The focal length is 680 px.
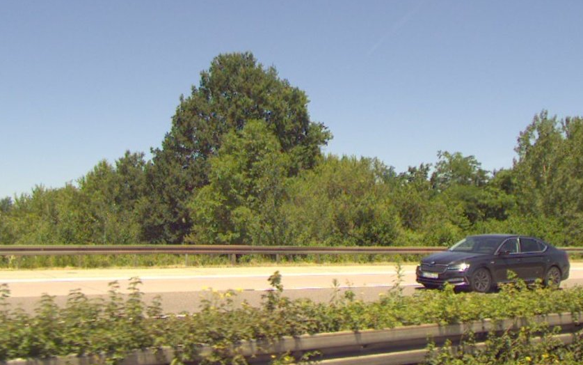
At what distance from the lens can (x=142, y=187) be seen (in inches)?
2427

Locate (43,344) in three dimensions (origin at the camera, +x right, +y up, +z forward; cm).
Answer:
(-140, -87, 370)

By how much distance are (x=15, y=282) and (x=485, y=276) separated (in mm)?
12589

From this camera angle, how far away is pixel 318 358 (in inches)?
192

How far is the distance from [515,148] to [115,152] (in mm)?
42089

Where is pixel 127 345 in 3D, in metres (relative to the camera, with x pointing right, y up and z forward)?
(-0.97, -0.93, 3.95)

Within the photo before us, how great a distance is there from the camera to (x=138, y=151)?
241 ft

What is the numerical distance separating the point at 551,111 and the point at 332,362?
153 feet

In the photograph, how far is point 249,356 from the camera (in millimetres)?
4585

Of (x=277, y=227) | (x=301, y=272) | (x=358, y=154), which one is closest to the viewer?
(x=301, y=272)

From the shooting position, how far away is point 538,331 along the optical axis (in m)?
6.37

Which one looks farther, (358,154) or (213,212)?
(358,154)

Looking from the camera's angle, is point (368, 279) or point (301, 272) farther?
point (301, 272)

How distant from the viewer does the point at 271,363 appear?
14.8ft

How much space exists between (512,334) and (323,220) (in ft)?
110

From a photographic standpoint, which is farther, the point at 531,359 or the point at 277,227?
the point at 277,227

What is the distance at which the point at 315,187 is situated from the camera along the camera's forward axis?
4694 cm

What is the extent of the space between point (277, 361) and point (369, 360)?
0.93 meters

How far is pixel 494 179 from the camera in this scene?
81211 mm

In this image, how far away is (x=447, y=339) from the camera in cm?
565

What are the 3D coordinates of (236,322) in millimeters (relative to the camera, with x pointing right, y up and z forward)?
(-373, -900, 4541)

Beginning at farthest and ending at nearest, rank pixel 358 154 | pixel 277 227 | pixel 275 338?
pixel 358 154, pixel 277 227, pixel 275 338

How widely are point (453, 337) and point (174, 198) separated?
172ft
